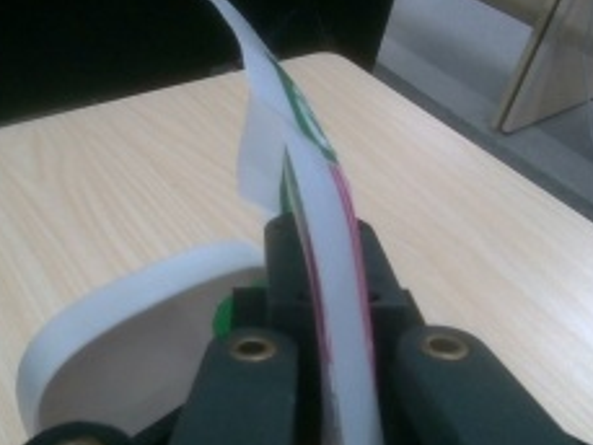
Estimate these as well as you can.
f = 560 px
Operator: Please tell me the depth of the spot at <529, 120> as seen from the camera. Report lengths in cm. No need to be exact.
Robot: About 187 cm.
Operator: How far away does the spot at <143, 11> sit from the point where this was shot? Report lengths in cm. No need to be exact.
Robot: It's about 104 cm away.
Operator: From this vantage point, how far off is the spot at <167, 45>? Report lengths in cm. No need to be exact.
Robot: Roughly 111 cm.
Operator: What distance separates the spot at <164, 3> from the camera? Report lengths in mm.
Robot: Around 1063 mm.
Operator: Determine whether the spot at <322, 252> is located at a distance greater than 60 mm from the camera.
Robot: yes
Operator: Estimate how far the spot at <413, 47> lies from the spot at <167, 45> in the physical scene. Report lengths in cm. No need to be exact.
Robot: Best guess: 137 cm.
